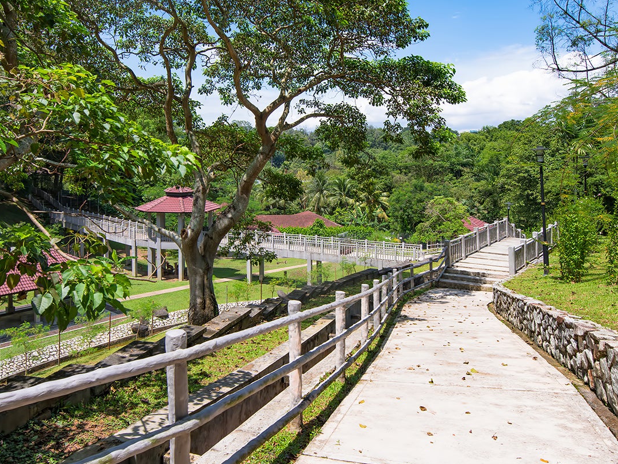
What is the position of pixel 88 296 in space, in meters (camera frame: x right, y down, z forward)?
(-1.55, 0.46, 3.53)

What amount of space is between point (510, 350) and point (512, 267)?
12644 mm

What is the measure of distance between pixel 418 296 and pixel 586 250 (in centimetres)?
531

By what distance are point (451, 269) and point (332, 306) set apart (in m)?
16.6

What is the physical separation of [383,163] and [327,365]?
5225cm

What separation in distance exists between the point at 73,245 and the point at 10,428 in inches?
77.3

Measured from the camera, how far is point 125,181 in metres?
6.53

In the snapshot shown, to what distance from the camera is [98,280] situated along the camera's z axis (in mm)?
3661

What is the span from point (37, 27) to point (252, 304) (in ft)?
23.0

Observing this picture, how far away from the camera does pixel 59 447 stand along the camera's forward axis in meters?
4.81

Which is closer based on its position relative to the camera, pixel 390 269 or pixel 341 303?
pixel 341 303

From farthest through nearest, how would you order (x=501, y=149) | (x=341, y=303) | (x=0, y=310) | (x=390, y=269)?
(x=501, y=149) → (x=0, y=310) → (x=390, y=269) → (x=341, y=303)

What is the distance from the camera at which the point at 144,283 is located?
3343 cm

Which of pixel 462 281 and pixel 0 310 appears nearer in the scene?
pixel 462 281

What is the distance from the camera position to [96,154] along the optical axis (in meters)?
5.60

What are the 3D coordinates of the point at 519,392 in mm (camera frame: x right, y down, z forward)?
(2406, 1835, 5744)

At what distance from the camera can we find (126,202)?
23.2 ft

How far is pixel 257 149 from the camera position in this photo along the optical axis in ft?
47.6

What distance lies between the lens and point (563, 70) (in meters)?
17.5

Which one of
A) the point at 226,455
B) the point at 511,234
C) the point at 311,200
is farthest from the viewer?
the point at 311,200

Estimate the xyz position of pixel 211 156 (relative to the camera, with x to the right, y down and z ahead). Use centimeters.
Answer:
(-290, -222, 1498)

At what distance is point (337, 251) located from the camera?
32.4 meters
